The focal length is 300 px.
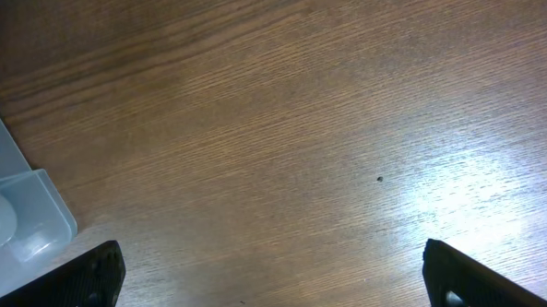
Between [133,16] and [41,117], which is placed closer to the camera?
[133,16]

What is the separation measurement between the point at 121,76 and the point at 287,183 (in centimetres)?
16.7

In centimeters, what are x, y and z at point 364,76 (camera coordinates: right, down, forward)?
(7.3, -6.2, 24.0)

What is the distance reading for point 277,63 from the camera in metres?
0.24

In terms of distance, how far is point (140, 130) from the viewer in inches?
10.09

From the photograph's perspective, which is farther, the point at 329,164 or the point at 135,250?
the point at 135,250

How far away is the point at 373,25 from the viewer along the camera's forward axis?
0.23 meters

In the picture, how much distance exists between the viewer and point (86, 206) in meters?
0.28

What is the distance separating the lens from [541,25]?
22.7 cm

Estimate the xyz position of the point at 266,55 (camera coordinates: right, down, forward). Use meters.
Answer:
(-0.006, -0.078, 0.239)

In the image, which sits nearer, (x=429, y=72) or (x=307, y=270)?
(x=429, y=72)

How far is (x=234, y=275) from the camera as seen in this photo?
0.938 feet

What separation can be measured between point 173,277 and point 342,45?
10.25 inches

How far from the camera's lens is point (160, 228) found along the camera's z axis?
27.7cm

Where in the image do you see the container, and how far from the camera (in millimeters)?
(29, 213), 274 millimeters

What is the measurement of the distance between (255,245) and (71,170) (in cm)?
18.2

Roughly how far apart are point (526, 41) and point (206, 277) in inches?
13.19

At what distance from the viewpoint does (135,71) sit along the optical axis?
24.5 centimetres
